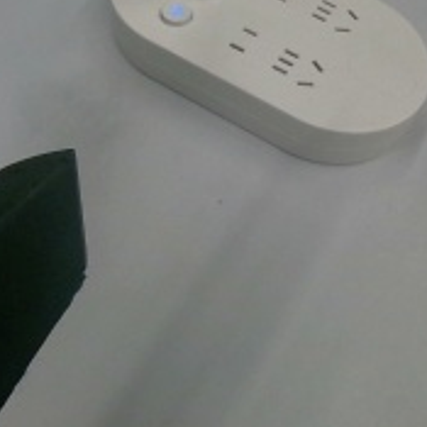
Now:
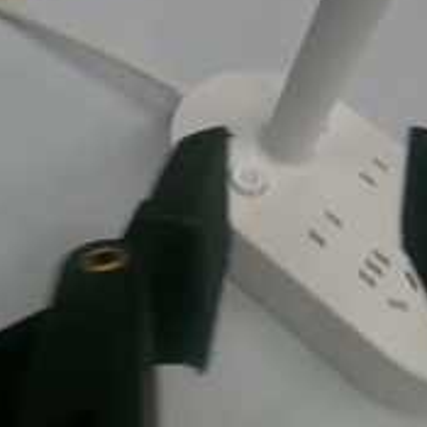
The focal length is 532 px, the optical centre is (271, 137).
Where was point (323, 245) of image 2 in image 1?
[242, 51]
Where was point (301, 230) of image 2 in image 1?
[223, 44]
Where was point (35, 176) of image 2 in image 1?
[14, 49]
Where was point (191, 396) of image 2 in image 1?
[161, 176]
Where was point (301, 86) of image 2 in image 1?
out of view
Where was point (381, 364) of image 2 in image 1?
[296, 128]
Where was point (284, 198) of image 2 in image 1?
[207, 23]
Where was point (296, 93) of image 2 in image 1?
out of view
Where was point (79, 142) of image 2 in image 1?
[43, 18]
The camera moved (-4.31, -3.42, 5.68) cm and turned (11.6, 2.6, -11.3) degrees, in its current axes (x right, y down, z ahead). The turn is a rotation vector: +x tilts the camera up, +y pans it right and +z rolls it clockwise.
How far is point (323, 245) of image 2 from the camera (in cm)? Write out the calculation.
In image 1: (242, 51)
Lens distortion: small
Without the rotation = (242, 51) rotated by (-11.6, -2.6, 11.3) degrees = (225, 152)
Disparity in x = 225 - 323 = -98 px
Pixels from centre = 225 - 271 = -46 px
Depth = (focal length · move right - pixels from centre · move ahead) / disparity = (532 · (-4.31) - (-46) · 5.68) / (-98) = (-2292.92 - (-261.28)) / (-98) = -2031.64 / (-98) = 20.7 cm
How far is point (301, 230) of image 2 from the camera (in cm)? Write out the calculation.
In image 1: (223, 44)
Lens distortion: small
Without the rotation = (223, 44) rotated by (-11.6, -2.6, 11.3) degrees = (208, 142)
Disparity in x = 208 - 301 = -93 px
Pixels from centre = 208 - 271 = -63 px
Depth = (focal length · move right - pixels from centre · move ahead) / disparity = (532 · (-4.31) - (-63) · 5.68) / (-93) = (-2292.92 - (-357.84)) / (-93) = -1935.08 / (-93) = 20.8 cm
